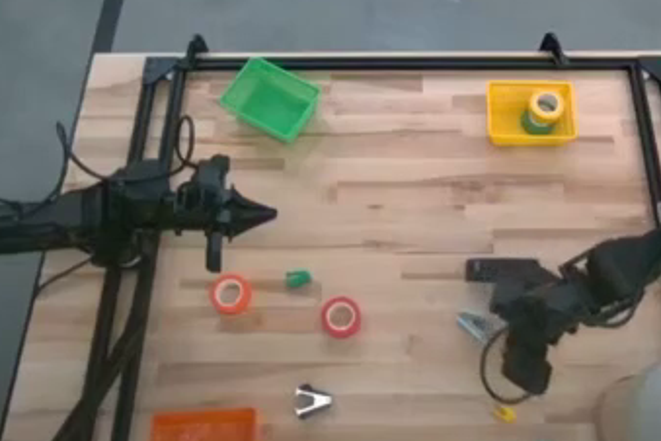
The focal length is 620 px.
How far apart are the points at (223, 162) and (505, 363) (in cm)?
50.6
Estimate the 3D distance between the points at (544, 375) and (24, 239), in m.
0.740
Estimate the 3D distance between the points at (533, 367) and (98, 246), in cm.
63.2
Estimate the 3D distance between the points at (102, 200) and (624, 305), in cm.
69.8
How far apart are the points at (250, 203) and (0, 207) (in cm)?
32.8
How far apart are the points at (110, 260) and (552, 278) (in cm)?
66.4
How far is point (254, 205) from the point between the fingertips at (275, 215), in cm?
3.6
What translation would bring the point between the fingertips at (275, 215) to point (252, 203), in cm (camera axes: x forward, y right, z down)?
-1.1, -3.3, -1.9
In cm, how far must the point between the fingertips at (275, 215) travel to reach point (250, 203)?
4.3
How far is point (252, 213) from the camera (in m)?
0.931
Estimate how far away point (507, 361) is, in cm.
80.9
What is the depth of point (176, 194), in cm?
89.9
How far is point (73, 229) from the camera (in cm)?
83.7
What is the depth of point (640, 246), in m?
0.719
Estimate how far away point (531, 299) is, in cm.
73.6
